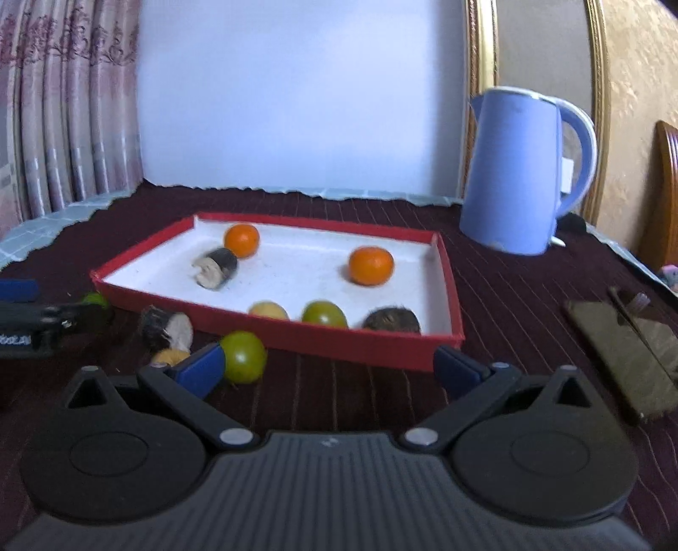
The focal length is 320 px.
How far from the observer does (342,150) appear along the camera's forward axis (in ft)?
2.92

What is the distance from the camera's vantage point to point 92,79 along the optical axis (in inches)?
30.67

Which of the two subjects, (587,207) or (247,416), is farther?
(587,207)

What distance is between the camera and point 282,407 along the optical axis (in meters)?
0.18

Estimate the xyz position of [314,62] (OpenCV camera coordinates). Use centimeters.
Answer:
(-4.8, -61.5, 79.2)

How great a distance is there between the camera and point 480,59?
22.46 inches

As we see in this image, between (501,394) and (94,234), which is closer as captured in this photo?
(501,394)

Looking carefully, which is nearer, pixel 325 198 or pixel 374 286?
pixel 374 286

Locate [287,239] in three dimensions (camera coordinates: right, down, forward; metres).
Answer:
(-0.053, -0.038, 0.386)

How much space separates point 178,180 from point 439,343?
3.908ft

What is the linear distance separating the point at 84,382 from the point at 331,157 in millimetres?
925

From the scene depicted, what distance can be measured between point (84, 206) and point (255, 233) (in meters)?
0.68

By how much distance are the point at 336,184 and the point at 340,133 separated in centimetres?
15.9

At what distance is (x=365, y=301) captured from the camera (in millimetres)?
280

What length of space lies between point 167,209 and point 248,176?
49.6 cm

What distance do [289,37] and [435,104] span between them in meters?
0.49

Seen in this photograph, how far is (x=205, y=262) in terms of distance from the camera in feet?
0.92

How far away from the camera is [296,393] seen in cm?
18.6

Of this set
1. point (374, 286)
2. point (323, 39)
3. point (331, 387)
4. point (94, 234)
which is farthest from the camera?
point (323, 39)

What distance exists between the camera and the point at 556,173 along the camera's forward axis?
0.35 metres

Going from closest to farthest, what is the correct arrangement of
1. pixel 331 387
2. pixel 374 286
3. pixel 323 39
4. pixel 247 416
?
pixel 247 416
pixel 331 387
pixel 374 286
pixel 323 39

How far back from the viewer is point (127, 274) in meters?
0.29

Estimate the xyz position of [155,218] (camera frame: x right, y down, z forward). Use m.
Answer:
(-0.318, -0.095, 0.507)
